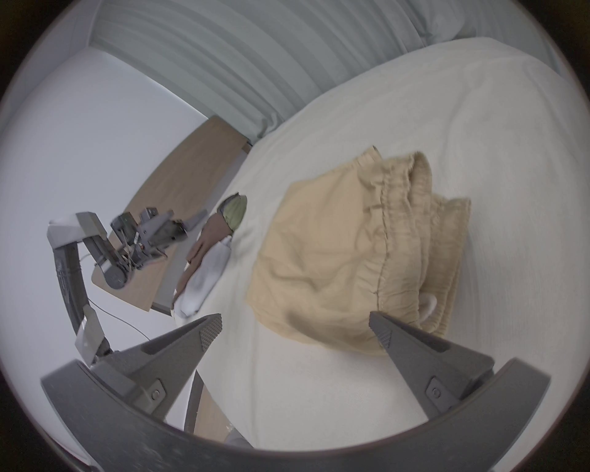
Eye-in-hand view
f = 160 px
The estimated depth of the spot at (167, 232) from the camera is 267 millimeters.
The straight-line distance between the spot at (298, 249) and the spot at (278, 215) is 88 millimeters.
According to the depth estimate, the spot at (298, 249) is 206 millimeters from the camera.
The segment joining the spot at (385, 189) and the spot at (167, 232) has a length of 363 millimeters.
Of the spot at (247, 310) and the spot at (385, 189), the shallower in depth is the spot at (385, 189).
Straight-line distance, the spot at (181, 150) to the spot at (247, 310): 1201 millimeters.
